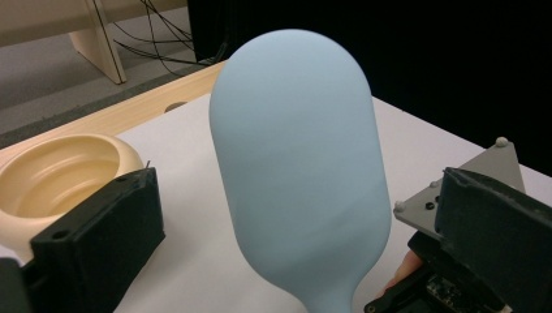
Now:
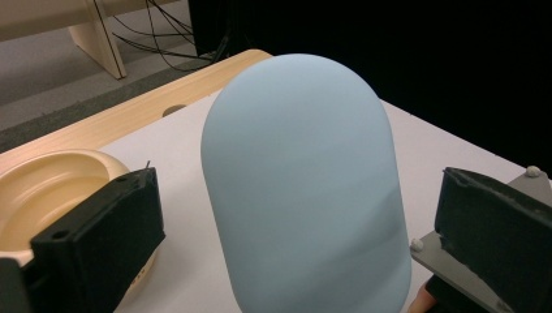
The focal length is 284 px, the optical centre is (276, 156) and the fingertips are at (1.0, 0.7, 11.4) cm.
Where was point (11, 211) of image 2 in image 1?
[26, 190]
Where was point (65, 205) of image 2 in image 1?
[78, 186]
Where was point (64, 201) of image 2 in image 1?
[76, 183]
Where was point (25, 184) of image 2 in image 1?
[38, 166]
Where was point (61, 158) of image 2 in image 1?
[74, 141]
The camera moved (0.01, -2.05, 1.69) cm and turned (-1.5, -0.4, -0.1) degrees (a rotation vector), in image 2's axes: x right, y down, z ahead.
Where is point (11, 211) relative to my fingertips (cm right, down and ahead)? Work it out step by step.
Match in image 1: (26, 190)
Lens distortion: small
With the camera's turn undone = (26, 190) rotated by (1.5, 0.4, 0.1) degrees = (30, 182)
Disparity in y = 182 - 211 = -29 px
Pixels from centre = 182 - 156 = 26 px
Depth = (focal length × move down - pixels from centre × move ahead) / disparity = (284 × (-2.05) - 26 × 1.69) / (-29) = (-582.2 - 43.94) / (-29) = -626.14 / (-29) = 21.6 cm
Right of the camera ≈ -20.4 cm
Down from the camera ≈ 4.2 cm
Offset = (right, down, depth) - fingertips = (-20.4, 4.2, 21.6) - (1.0, 0.7, 11.4) = (-21.4, 3.5, 10.2) cm
Would the fingertips close on that exact spot? no
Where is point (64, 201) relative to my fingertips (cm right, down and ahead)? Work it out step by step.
Match in image 1: (76, 183)
Lens distortion: small
With the camera's turn undone = (76, 183) rotated by (1.5, 0.4, 0.1) degrees = (79, 175)
Disparity in y = 175 - 201 = -26 px
Pixels from centre = 175 - 156 = 19 px
Depth = (focal length × move down - pixels from centre × move ahead) / disparity = (284 × (-2.05) - 19 × 1.69) / (-26) = (-582.2 - 32.11) / (-26) = -614.31 / (-26) = 23.6 cm
Right of the camera ≈ -17.8 cm
Down from the camera ≈ 3.8 cm
Offset = (right, down, depth) - fingertips = (-17.8, 3.8, 23.6) - (1.0, 0.7, 11.4) = (-18.8, 3.1, 12.2) cm
Would the fingertips close on that exact spot? no
